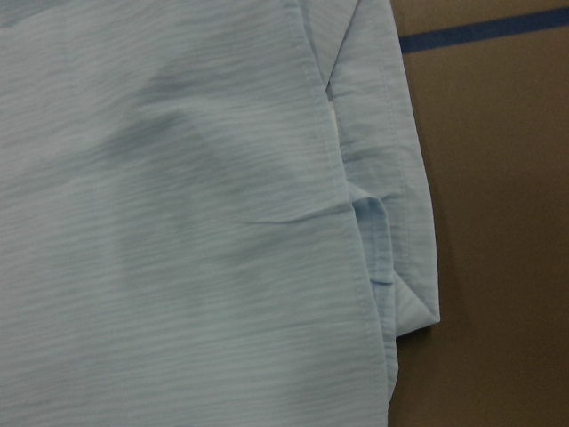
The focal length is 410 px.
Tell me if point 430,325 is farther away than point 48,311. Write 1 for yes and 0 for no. 0
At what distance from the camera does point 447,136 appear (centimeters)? 21.4 centimetres.
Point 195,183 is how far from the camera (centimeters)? 23.6 centimetres.
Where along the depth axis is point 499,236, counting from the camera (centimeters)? 20.7 centimetres.
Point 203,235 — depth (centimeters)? 23.3 centimetres.
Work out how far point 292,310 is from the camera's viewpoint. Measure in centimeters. 22.0 centimetres.
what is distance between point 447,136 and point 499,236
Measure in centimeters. 5.7 centimetres.
